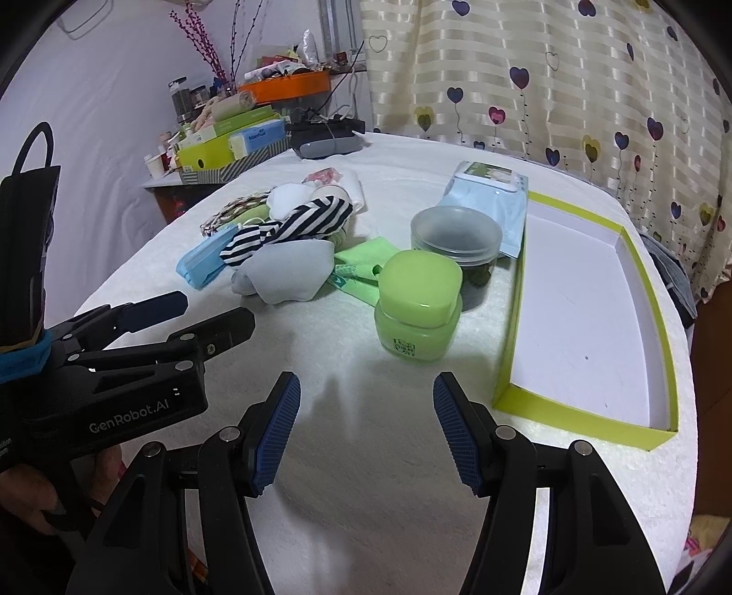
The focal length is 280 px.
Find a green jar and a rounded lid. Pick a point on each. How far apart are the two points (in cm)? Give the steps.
Green jar: at (420, 304), depth ≈ 14.7 cm
Rounded lid: at (463, 234), depth ≈ 18.9 cm
Gap across the image ≈ 6.5 cm
Depth gap = 18.9 - 14.7 = 4.2 cm
Distance = sqrt(gap across the image^2 + depth gap^2) = sqrt(6.5^2 + 4.2^2) = 7.7 cm
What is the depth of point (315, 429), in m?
0.159
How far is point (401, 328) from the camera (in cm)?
16.3
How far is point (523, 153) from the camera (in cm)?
61.0
